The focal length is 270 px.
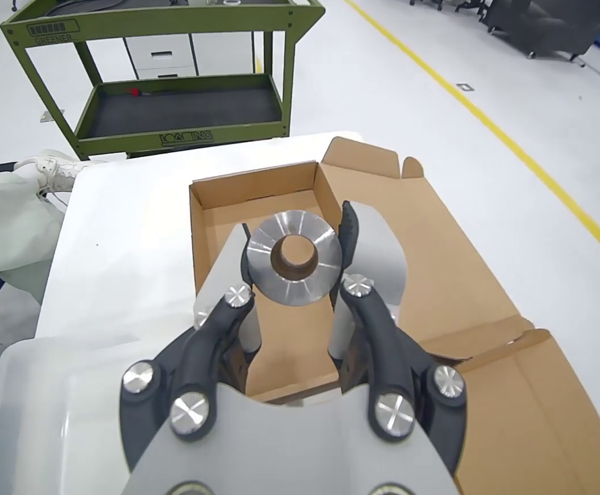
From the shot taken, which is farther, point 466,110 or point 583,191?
point 466,110

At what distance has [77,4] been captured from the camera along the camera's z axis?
0.670 metres

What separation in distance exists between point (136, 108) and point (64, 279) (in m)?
0.768

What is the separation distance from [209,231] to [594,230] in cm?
191.0

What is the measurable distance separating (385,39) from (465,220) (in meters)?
2.136

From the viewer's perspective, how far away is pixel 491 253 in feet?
3.879

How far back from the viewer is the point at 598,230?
130.8 centimetres

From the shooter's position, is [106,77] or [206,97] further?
[106,77]

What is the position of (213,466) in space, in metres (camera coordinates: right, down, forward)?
(-0.017, 0.042, 0.054)

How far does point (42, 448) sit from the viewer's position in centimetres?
30.2

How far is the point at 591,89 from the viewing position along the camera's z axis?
2.335 metres

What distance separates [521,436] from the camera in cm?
30.9

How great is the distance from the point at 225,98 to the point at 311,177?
721 mm

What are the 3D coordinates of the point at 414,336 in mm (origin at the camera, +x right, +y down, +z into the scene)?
(131, 103, 317)

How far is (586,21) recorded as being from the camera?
90.41 inches

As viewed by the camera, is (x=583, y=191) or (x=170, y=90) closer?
(x=170, y=90)

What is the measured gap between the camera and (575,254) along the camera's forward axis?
1.214m

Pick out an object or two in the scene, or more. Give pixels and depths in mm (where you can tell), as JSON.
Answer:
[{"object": "green cart", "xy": [176, 49], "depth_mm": 1406}, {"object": "silver metal ring", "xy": [275, 278]}]
